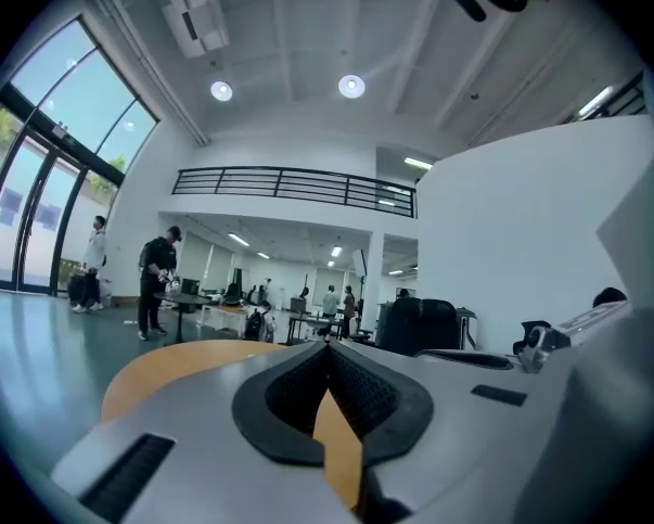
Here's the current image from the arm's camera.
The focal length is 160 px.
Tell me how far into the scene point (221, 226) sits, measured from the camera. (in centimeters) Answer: Roughly 402.6 cm.
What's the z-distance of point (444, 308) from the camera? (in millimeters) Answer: Roughly 1139 mm.
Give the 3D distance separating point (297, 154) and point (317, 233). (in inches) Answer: Roughly 75.4 in.
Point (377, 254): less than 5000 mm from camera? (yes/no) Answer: Yes.
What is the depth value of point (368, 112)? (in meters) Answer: Roughly 3.199 m.
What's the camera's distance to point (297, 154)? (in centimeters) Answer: Roughly 333.1 cm.
